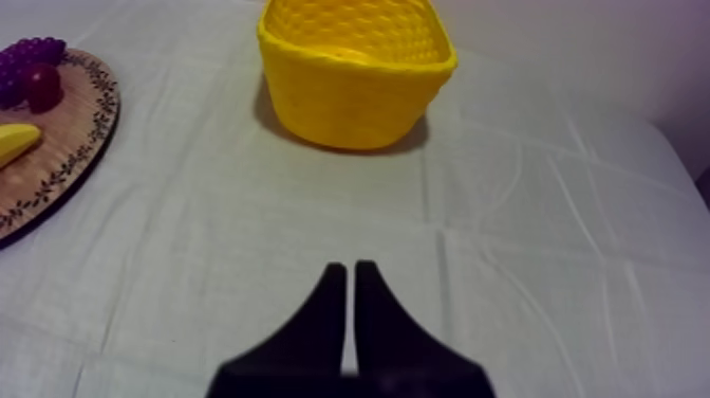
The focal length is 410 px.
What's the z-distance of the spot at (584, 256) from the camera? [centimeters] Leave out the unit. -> 38.1
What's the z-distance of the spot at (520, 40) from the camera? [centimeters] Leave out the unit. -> 61.8
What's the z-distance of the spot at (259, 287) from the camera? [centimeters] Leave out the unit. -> 27.9
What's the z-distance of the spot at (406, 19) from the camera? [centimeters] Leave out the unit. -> 44.7
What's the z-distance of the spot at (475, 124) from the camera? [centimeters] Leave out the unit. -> 48.4
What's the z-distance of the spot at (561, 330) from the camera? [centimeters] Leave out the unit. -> 31.3
